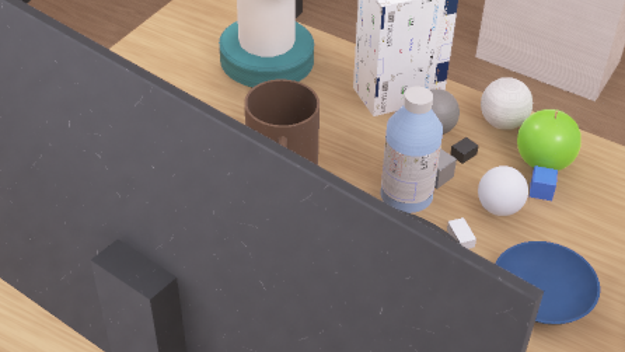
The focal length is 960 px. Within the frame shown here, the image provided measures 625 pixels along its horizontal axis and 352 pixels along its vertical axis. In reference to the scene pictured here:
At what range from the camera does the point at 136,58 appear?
4.223 feet

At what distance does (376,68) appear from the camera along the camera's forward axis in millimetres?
1164

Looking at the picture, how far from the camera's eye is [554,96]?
2.765 meters

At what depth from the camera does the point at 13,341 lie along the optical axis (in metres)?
0.955

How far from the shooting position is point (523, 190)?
3.473 feet

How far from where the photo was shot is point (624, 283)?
1.019m

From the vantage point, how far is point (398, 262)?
1.599ft

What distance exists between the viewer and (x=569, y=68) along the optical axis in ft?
8.949

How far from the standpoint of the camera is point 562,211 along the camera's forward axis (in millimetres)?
1099
